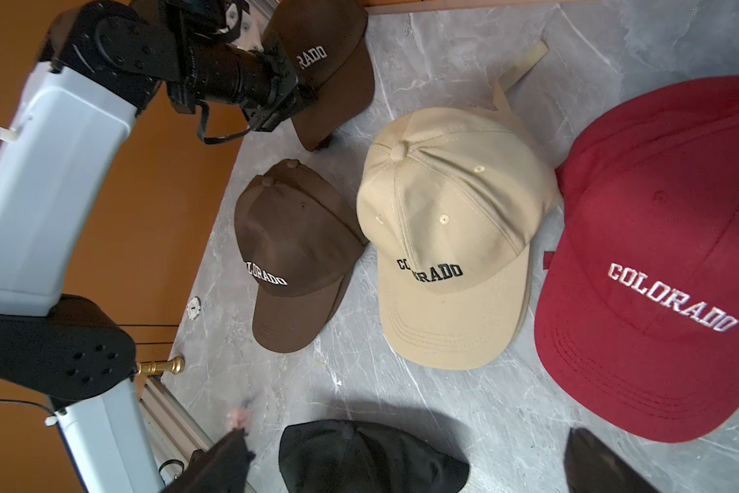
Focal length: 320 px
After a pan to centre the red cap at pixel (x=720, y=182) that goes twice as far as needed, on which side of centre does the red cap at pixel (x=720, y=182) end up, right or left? left
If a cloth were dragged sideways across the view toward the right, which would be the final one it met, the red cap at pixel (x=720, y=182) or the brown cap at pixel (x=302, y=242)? the red cap
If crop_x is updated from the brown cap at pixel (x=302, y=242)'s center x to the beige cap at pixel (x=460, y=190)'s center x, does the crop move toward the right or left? right
